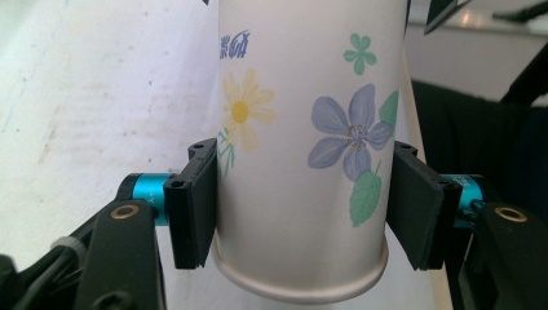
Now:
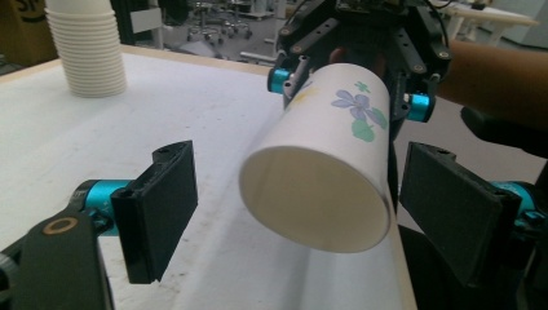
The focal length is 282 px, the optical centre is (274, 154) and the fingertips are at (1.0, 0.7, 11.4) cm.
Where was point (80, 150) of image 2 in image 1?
[30, 81]
